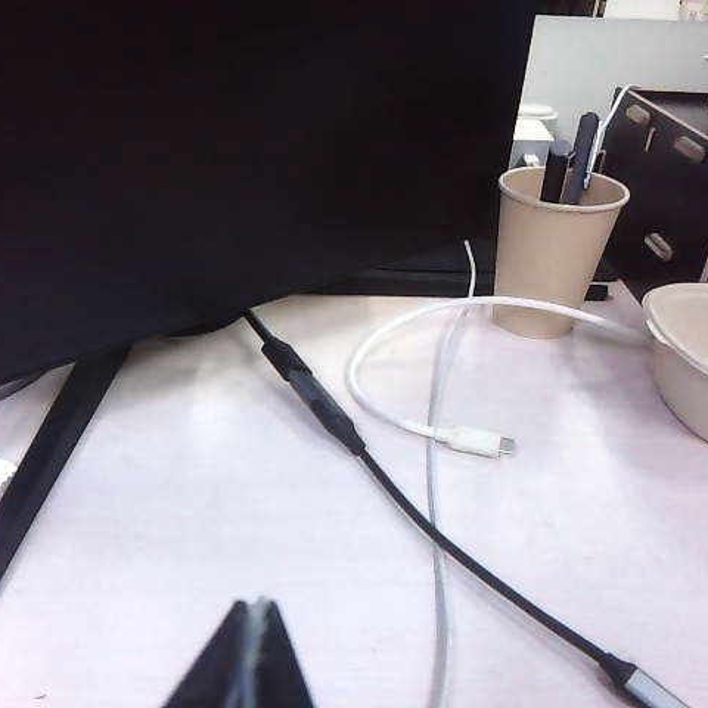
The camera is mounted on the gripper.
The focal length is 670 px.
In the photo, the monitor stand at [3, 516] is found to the left of the gripper.
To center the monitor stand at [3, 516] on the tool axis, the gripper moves 132 mm left and 124 mm down.
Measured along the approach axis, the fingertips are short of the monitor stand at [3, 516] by 157 mm.
